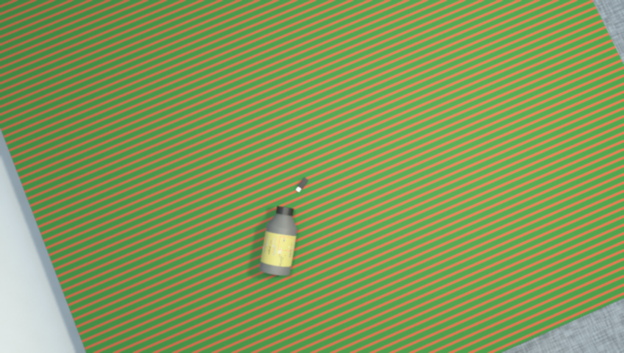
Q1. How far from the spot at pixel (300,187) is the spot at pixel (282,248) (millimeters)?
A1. 117 millimeters

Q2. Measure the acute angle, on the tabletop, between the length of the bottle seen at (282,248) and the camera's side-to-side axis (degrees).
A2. 81 deg

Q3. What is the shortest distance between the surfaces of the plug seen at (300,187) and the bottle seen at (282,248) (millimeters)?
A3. 34 millimeters

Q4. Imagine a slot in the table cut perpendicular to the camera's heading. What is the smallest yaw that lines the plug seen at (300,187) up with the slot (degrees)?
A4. 54 deg

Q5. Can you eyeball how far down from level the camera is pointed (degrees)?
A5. 86 deg

